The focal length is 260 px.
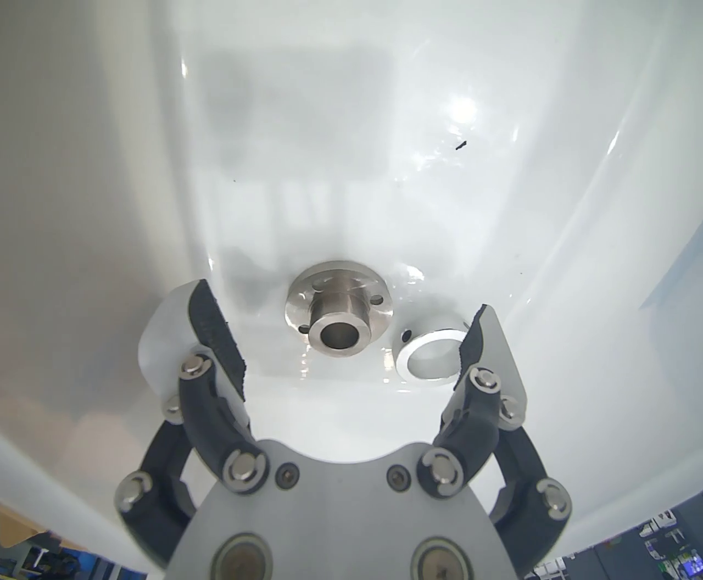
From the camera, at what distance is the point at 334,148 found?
10.0cm

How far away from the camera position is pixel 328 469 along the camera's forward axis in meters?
0.060

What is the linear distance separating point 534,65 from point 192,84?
12.1 cm

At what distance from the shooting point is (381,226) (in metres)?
0.119

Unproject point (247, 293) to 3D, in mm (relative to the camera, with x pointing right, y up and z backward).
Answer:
(-49, 0, -136)

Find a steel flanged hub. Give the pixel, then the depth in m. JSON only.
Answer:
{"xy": [339, 308], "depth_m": 0.118}

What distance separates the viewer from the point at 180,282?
0.127 metres

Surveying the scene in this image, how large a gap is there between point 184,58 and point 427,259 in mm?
123

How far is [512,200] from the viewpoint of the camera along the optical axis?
115 millimetres

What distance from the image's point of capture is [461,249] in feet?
0.417

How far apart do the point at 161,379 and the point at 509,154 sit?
0.504ft

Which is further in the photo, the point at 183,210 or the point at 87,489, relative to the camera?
the point at 183,210

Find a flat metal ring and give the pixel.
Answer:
(428, 357)

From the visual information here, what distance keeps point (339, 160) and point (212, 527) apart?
115 mm

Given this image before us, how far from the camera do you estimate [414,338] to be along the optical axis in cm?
14.1

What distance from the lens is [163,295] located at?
5.05 inches

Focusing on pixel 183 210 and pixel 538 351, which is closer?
pixel 183 210

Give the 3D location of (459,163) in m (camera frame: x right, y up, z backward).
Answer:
(0.048, 0.053, -0.105)

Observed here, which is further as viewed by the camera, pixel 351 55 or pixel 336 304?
pixel 336 304
